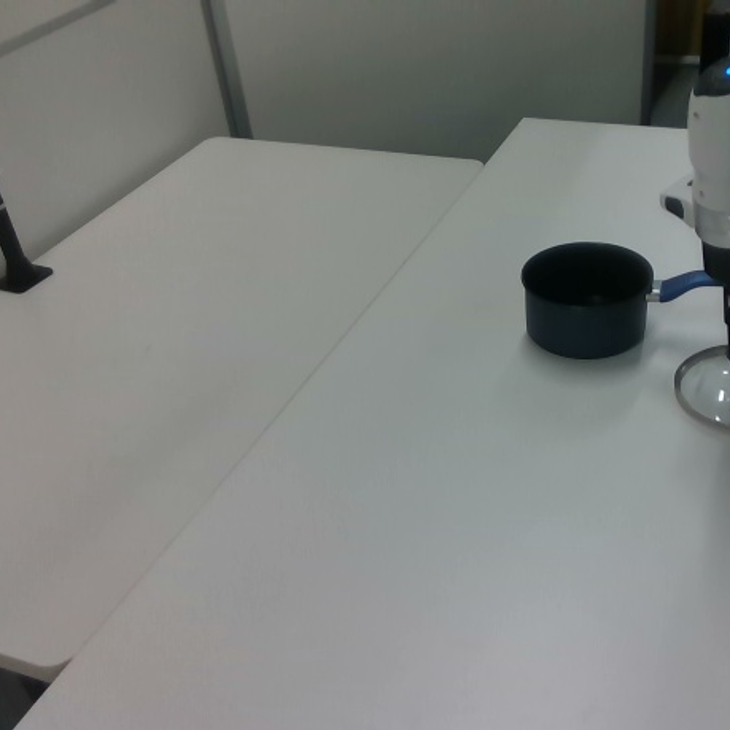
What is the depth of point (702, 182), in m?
0.97
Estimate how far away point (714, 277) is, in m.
1.05
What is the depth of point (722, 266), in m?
1.03
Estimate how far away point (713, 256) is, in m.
1.03
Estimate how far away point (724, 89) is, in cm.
88.7
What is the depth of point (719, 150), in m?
0.92
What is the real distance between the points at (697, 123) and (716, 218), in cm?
10.5
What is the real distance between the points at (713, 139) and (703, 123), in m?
0.02
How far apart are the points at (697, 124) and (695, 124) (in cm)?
0.2
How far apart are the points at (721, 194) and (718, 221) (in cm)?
3.2
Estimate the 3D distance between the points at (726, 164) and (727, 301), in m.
0.19
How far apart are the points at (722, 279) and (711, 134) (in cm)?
18.2
